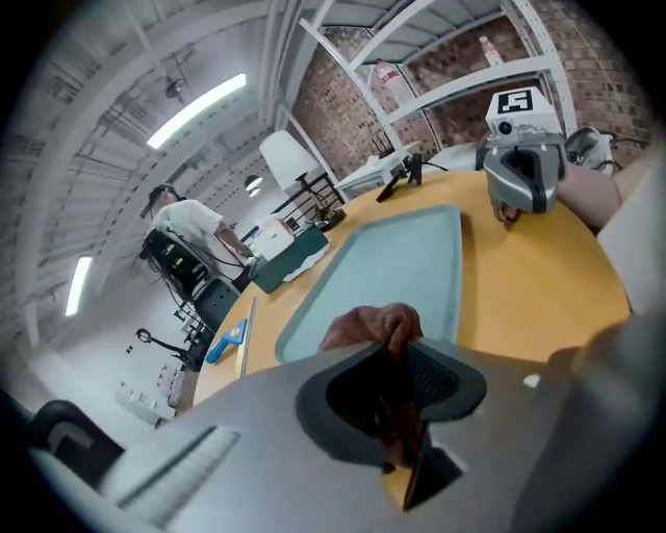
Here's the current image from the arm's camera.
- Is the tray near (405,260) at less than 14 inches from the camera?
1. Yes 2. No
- 1. Yes
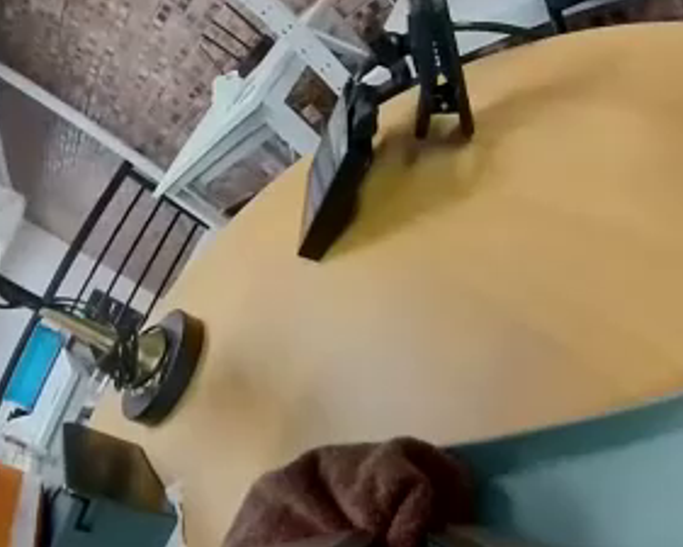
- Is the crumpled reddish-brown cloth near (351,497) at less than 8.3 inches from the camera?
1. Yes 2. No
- 1. Yes
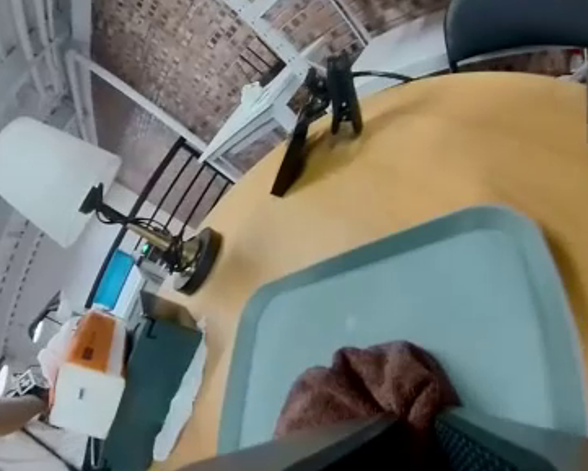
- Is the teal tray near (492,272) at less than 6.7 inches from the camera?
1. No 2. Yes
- 2. Yes
